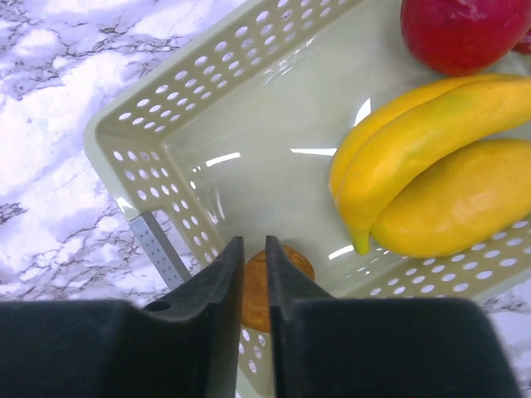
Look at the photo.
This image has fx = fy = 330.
Q1. aligned with the banana at x=478, y=109 within 2 inches? Return JSON.
A1. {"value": false}

Q2. Range to the banana at x=478, y=109 (inches)? A rough figure will do. Return JSON.
A2. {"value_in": 7}

Q3. Where's the rounder yellow fruit at x=473, y=194 relative to the claw, left or right? Return JSON.
A3. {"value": "right"}

Q4. How far should the hand move laterally to line up with the red fruit at x=458, y=36 (inches)? A rough figure will do. Return JSON. Count left as positive.
A4. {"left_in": -5}

Q5. How far forward, along the gripper's axis, is the basket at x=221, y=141 from the tips of the jaws (inches)? A rough figure will do. Return JSON.
A5. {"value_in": 5}

Q6. Is the basket located on the left relative to the gripper in this image? Return JSON.
A6. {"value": true}

